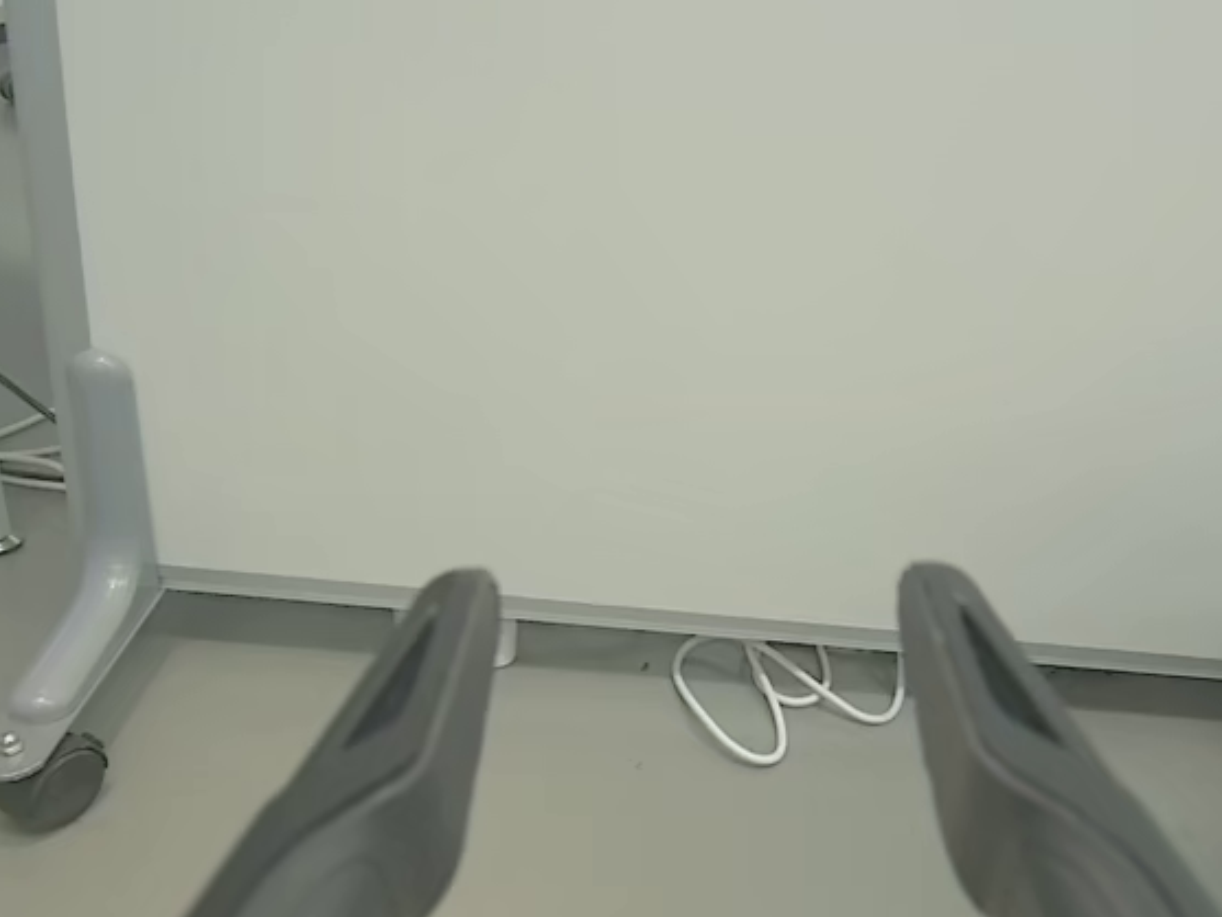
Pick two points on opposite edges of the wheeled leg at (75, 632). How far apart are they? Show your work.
Physical span ≈ 28.4 cm
Opposite edges: (28, 824), (134, 394)
Apparent span = √((134 − 28)² + (824 − 394)²) = 443 px
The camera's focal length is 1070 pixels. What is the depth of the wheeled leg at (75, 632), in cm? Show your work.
Depth = focal length × physical span / apparent span = 1070 × 28.4 / 443 = 68.6 cm
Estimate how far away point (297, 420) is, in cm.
73.6
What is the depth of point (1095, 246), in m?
0.708
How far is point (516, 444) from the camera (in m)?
0.755
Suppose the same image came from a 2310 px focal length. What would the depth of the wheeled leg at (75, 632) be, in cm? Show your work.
Depth = focal length × physical span / apparent span = 2310 × 28.4 / 443 = 148.1 cm
